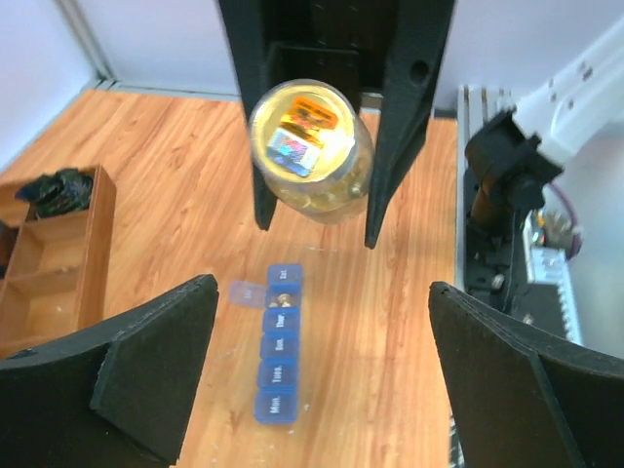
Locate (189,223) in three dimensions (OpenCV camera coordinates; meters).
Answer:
(-0.176, -0.019, 0.521)

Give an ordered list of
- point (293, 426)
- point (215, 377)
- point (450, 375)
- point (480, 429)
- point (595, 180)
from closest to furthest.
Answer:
point (480, 429) → point (450, 375) → point (293, 426) → point (215, 377) → point (595, 180)

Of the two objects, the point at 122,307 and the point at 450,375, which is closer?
the point at 450,375

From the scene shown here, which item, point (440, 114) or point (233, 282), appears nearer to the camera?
point (233, 282)

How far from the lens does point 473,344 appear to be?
0.102m

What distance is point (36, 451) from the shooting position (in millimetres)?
62

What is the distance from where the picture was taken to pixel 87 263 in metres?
0.435

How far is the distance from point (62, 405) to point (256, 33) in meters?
0.152

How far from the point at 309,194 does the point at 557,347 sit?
0.093 m

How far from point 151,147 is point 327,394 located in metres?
0.484

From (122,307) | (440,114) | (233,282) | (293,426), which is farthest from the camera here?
(440,114)

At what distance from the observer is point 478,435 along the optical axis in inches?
3.87

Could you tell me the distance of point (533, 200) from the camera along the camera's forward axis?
383 mm

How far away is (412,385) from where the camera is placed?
0.379m

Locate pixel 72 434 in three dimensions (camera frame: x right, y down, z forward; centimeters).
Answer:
(-4.4, 3.5, 6.7)

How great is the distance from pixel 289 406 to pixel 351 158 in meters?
0.285

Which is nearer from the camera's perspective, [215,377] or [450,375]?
[450,375]

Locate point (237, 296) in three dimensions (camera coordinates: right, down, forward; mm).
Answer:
(-87, 64, 412)

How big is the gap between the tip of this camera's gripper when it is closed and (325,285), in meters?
0.306

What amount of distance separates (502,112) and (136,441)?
416mm

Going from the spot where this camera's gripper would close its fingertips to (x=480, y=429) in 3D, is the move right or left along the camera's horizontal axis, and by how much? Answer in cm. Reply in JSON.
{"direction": "right", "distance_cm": 4.2}

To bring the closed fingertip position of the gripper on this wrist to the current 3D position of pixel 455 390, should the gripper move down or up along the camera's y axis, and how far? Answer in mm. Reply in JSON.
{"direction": "down", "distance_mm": 28}

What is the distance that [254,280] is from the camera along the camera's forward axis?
1.516 feet

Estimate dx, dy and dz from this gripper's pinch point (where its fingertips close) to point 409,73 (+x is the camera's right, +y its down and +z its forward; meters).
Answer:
(0.039, -0.087, 0.008)

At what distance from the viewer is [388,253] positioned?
47.6 centimetres

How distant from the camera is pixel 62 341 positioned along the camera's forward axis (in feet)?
0.271

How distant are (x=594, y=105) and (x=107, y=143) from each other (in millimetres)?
673
